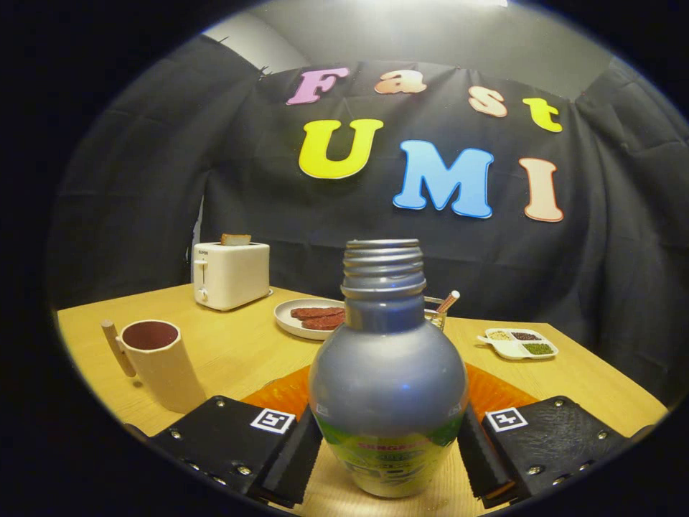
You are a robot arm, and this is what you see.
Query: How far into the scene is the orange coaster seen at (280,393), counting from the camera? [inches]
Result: 3.7
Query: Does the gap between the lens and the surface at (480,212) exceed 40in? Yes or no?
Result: no
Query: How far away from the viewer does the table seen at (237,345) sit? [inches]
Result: 13.8
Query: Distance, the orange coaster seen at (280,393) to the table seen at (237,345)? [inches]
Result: 12.4
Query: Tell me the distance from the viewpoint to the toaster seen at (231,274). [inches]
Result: 19.5
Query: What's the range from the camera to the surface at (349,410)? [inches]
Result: 2.5
